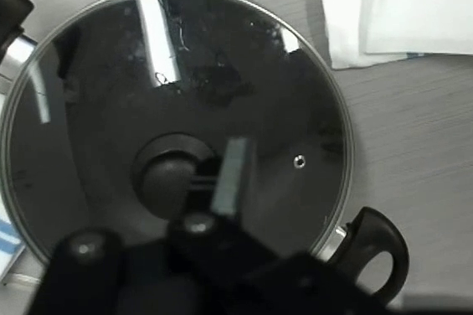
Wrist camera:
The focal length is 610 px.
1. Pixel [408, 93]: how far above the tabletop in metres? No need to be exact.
About 0.00 meters.
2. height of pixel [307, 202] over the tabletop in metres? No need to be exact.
About 0.10 meters.
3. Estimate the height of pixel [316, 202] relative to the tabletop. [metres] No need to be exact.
About 0.10 meters.
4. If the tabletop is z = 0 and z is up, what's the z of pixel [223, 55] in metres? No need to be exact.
About 0.11 meters.
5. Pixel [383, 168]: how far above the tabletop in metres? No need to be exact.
About 0.00 meters.
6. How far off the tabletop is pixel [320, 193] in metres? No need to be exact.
About 0.10 meters.
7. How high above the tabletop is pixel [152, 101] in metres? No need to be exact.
About 0.11 meters.
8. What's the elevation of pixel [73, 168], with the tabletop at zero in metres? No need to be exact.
About 0.10 meters.
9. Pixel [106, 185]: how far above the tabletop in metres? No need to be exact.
About 0.11 meters.
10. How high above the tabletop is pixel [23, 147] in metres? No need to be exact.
About 0.10 meters.
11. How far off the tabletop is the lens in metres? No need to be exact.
About 0.52 meters.
